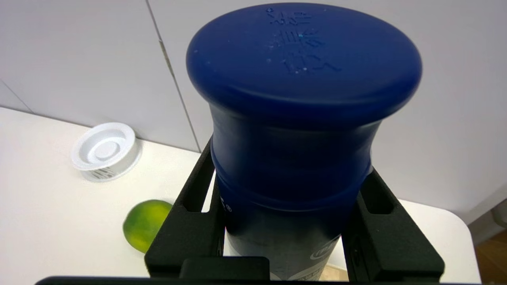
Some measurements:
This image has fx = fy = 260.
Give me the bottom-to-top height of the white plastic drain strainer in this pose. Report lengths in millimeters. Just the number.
35

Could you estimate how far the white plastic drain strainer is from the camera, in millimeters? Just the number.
443

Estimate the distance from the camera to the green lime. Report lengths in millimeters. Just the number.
306

